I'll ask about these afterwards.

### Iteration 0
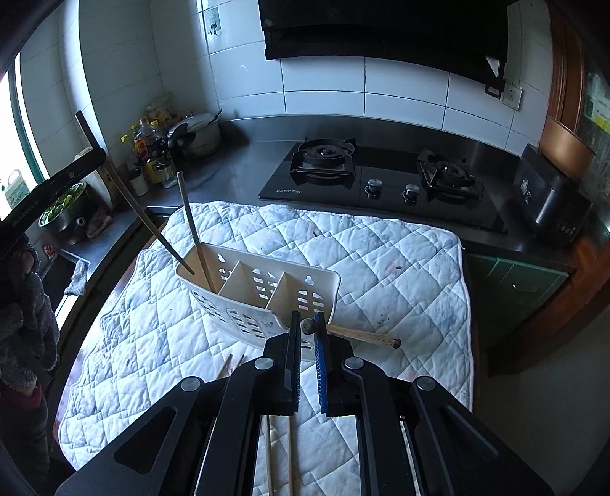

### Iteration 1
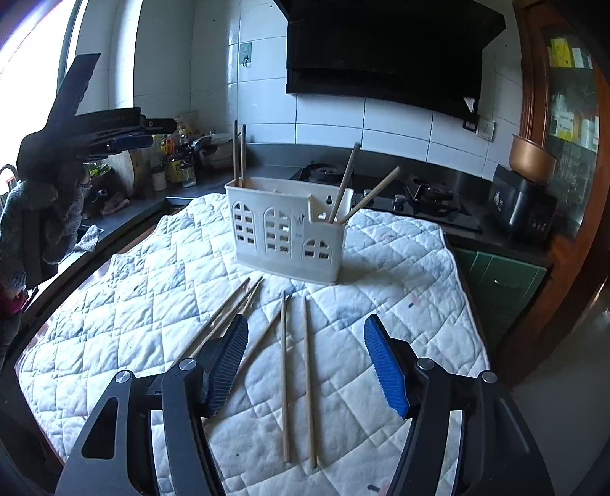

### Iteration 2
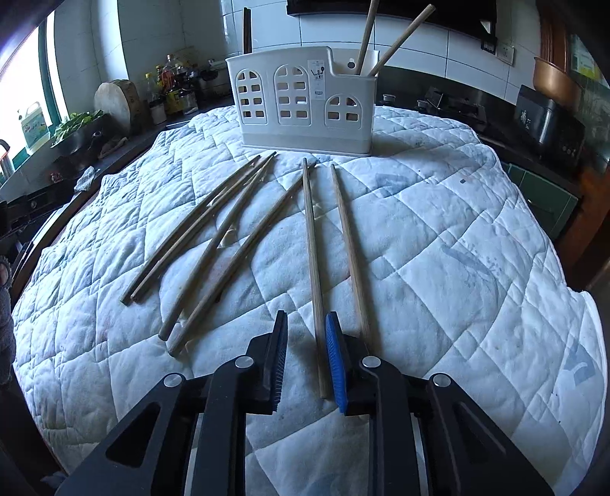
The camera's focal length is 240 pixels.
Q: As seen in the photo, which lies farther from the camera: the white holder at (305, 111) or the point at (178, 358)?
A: the white holder at (305, 111)
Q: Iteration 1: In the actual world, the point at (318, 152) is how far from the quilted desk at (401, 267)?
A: 84.5cm
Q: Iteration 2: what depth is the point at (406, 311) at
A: 13.7cm
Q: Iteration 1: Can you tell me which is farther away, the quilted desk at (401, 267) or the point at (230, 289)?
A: the quilted desk at (401, 267)
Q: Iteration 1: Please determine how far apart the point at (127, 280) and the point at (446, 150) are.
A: 128.4cm
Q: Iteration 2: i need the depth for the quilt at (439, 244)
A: 17.1cm
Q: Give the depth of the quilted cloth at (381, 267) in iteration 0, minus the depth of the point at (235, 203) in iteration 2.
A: 20.1cm
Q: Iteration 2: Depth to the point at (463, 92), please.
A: 65.5cm
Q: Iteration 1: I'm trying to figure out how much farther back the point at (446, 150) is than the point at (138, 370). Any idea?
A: 66.8cm
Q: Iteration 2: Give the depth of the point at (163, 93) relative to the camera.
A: 65.8cm
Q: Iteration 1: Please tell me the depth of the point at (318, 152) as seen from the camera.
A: 105.9cm
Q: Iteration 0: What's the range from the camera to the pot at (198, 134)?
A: 79.2cm
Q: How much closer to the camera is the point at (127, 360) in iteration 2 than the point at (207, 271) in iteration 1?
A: 27.3cm
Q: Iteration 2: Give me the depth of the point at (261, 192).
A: 22.7cm
